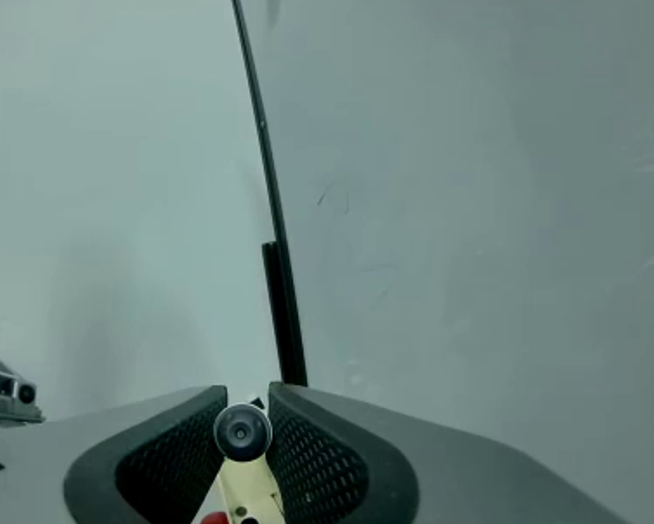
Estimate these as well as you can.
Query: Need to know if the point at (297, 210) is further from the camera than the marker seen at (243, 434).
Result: yes
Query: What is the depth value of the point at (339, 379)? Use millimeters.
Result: 195 mm
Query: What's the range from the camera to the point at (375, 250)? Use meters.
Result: 0.14 m
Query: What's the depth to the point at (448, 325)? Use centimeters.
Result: 11 cm
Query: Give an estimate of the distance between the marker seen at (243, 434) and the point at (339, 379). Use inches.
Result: 5 in
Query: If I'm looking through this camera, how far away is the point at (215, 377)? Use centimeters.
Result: 62 cm
